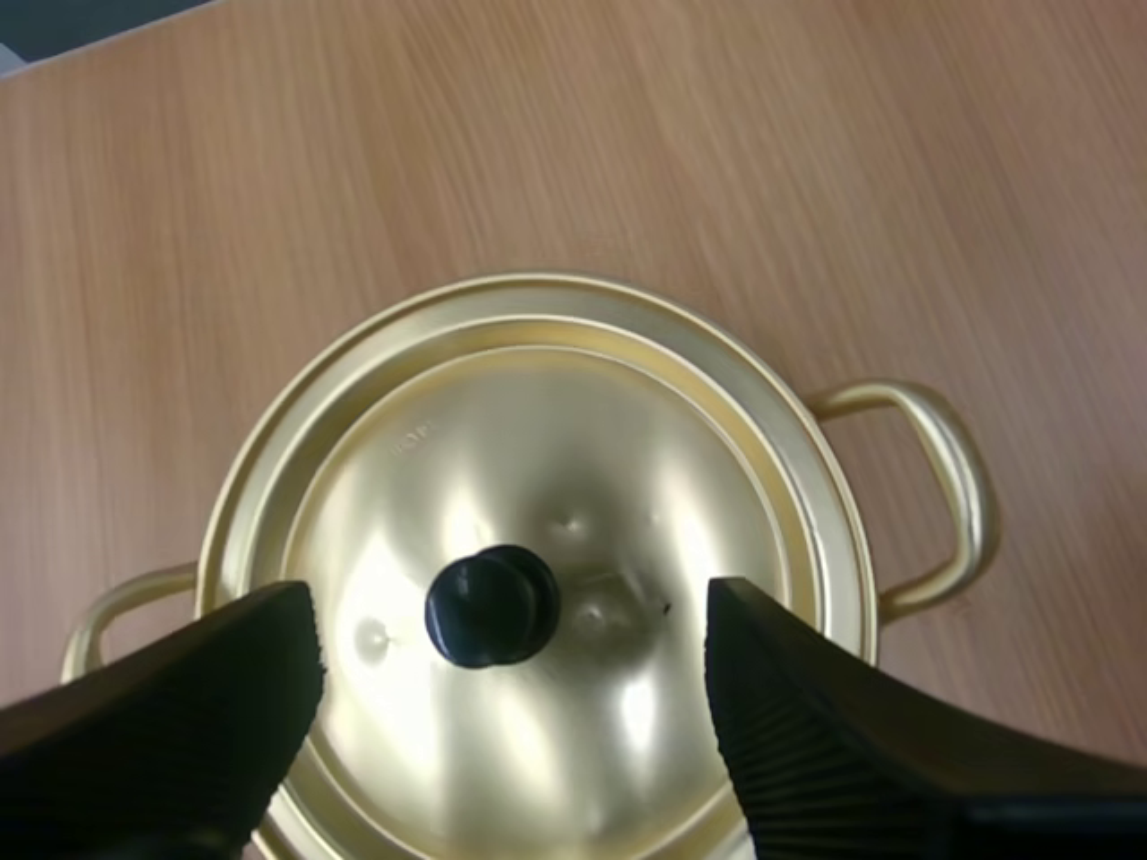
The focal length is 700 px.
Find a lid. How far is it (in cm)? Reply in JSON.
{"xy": [592, 450], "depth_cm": 18.0}
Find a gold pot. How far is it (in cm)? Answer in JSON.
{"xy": [970, 495], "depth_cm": 14.3}
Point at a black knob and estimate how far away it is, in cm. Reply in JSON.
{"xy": [493, 608], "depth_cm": 14.3}
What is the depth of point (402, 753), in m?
0.176
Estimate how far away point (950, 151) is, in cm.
25.5
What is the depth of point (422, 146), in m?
0.287
